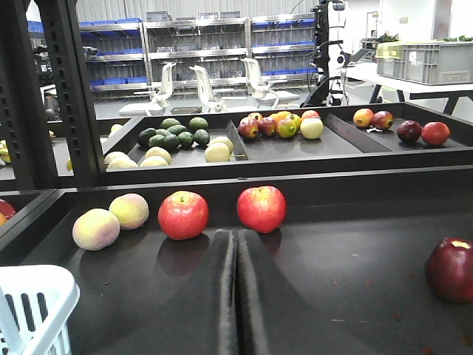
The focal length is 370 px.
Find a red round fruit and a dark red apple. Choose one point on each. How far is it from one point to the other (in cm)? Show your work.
Red round fruit: pixel (182, 214), depth ≈ 68.0 cm
Dark red apple: pixel (448, 266), depth ≈ 48.9 cm
Gap across the image ≈ 38.3 cm
Depth gap = 68.0 - 48.9 = 19.1 cm
Straight-line distance = √(gap across the image² + depth gap²) = √(38.3² + 19.1²) = 42.8 cm
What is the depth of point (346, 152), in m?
1.185
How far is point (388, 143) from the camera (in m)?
1.269
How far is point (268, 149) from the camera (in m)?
1.258
